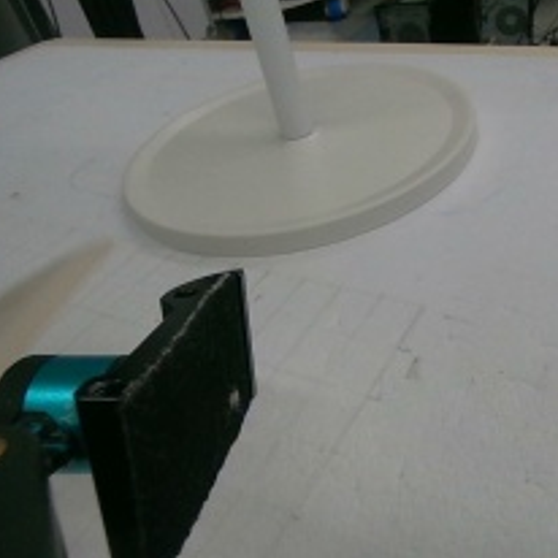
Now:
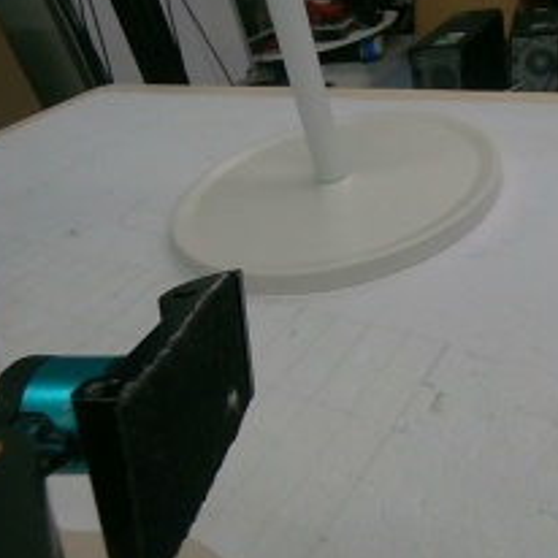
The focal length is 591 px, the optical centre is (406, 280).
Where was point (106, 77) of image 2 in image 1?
[53, 30]
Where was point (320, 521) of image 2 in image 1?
[292, 497]
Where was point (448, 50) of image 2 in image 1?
[416, 7]
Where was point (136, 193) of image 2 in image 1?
[86, 152]
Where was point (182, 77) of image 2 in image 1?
[136, 30]
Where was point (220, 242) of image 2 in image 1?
[178, 202]
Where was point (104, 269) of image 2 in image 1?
[51, 233]
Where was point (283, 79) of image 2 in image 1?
[244, 36]
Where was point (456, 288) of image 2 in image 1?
[431, 248]
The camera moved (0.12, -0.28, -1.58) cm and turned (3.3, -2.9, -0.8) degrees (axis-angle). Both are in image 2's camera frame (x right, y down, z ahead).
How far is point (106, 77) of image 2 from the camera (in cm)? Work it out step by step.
In image 1: (53, 30)
Lens distortion: small
With the camera's turn undone = (53, 30) rotated by (-3.3, 2.9, 0.8) degrees = (103, 71)
Shift in y = 71 - 77 = -6 px, too small to triangulate
Depth by eye ~ 134.5 cm
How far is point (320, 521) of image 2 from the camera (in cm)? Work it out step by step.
In image 1: (292, 497)
Lens distortion: small
With the camera's turn undone = (292, 497) rotated by (-3.3, 2.9, 0.8) degrees = (317, 533)
Shift in y = 533 - 521 = 12 px
Pixels from centre = 533 - 280 = 253 px
Depth = (focal length * move down - pixels from centre * move ahead) / shift = (591 * (-0.28) - 253 * (-1.58)) / 12 = (-165.48 - (-399.74)) / 12 = 234.26 / 12 = 19.5 cm
